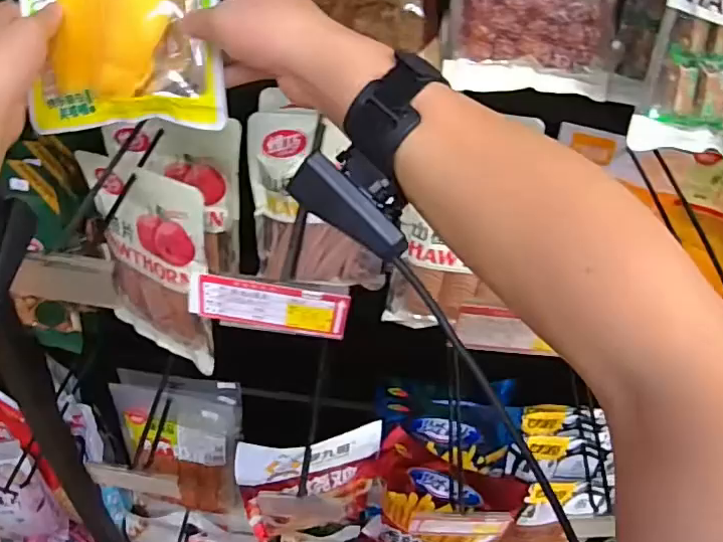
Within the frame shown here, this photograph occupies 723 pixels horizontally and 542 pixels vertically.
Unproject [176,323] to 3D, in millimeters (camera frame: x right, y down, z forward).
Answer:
(-199, 58, 649)

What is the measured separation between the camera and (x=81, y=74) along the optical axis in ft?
1.419

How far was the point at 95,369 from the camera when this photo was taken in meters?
0.958

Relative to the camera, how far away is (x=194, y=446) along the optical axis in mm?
755

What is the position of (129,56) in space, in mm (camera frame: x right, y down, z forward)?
(-171, -160, 418)

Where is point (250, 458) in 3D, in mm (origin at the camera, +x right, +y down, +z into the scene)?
(-124, 215, 679)

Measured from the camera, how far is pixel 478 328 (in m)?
0.399

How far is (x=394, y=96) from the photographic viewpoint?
0.970ft

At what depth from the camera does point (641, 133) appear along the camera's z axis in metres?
0.448

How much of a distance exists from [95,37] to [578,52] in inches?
15.41

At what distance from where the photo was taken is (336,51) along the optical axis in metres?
0.306

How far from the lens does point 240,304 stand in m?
0.397

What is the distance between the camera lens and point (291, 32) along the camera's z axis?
1.040ft
